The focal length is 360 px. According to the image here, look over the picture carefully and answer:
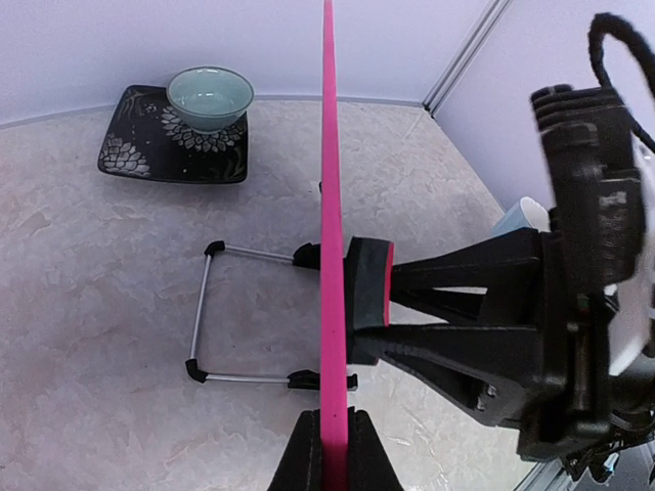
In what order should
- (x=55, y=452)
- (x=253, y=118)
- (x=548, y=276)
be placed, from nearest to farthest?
(x=548, y=276), (x=55, y=452), (x=253, y=118)

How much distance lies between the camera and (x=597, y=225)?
7.1 cm

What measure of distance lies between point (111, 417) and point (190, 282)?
6.42 inches

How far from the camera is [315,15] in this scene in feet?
1.68

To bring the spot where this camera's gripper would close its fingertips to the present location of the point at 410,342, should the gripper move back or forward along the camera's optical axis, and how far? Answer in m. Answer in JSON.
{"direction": "forward", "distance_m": 0.039}

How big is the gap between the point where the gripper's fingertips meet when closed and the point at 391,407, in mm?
306

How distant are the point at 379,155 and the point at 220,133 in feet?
0.91

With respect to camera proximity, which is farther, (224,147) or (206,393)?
(224,147)

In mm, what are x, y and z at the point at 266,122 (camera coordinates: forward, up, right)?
(553, 199, -100)

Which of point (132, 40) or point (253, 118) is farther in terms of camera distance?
point (253, 118)

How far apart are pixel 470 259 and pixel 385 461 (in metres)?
0.10

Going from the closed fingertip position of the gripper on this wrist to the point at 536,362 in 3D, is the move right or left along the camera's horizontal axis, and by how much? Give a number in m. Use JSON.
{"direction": "right", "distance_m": 0.069}

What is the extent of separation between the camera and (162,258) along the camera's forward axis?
364 millimetres

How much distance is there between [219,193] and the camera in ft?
1.45

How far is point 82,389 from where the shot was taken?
259 millimetres

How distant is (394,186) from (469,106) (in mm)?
385

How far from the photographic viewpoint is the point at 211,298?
362 millimetres

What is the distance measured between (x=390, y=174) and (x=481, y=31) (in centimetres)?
44.3

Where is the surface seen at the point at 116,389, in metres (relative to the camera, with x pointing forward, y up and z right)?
(0.274, -0.131, -0.194)

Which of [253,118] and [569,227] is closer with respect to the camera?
[569,227]

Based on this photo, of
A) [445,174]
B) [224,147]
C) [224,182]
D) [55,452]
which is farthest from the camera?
[445,174]

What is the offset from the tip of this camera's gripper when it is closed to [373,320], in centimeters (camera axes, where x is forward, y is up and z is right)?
(4.5, 2.2, 1.6)

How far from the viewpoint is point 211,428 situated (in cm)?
29.0

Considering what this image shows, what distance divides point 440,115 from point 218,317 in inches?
30.14

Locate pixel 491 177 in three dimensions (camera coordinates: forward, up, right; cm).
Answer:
(77.0, 15.9, 37.8)

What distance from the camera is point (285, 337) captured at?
1.210ft

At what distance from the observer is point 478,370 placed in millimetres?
116
